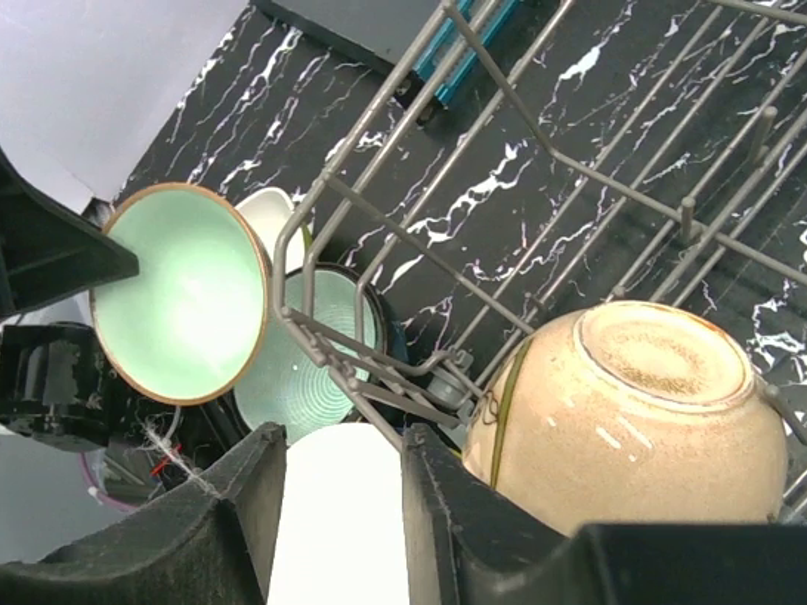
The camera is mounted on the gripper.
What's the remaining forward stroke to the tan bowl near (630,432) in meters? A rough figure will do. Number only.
0.03
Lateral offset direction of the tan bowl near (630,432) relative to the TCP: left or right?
right
